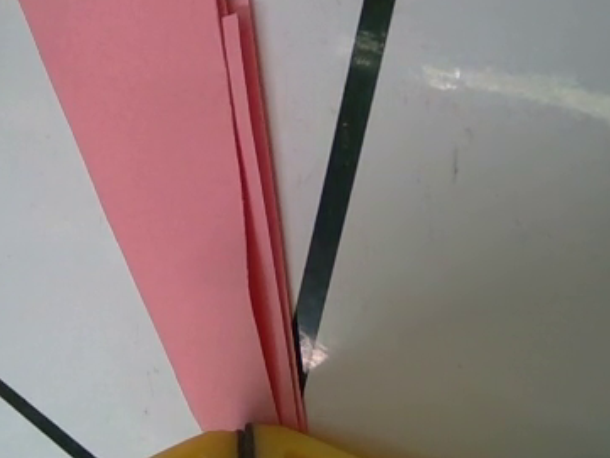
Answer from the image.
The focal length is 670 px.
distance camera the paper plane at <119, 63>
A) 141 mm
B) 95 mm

B

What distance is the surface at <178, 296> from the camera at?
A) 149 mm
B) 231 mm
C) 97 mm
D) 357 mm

C

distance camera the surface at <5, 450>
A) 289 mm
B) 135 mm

B

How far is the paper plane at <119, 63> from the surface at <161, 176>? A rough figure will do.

18 mm

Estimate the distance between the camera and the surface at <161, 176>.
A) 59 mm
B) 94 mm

B

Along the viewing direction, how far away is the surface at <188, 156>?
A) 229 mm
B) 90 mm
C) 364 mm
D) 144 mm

B

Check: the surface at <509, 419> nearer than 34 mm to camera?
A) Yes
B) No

B

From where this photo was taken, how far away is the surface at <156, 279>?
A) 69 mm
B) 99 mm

B

